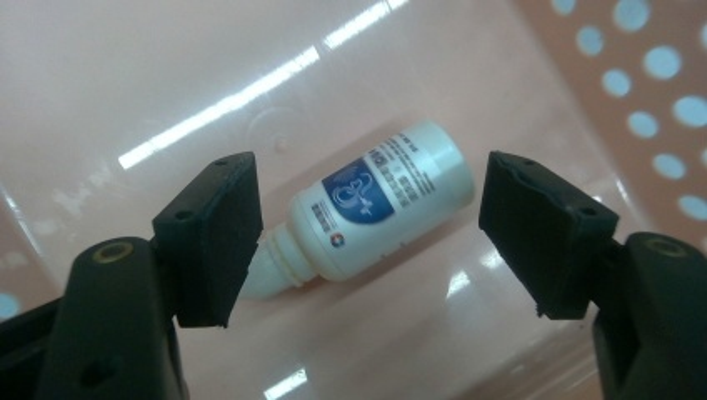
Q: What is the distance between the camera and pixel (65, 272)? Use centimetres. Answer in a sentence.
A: Looking through the camera, pixel (65, 272) is about 13.3 centimetres away.
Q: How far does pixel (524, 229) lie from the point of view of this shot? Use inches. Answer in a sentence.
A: The camera is separated from pixel (524, 229) by 3.5 inches.
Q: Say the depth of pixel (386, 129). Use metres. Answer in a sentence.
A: Pixel (386, 129) sits 0.134 metres from the camera.
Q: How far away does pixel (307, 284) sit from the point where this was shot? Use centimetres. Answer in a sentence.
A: Seen from the camera, pixel (307, 284) lies at a depth of 13.4 centimetres.
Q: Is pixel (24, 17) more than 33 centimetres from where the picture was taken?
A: No
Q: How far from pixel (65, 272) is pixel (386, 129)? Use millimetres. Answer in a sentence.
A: The segment joining pixel (386, 129) and pixel (65, 272) has a length of 130 millimetres.
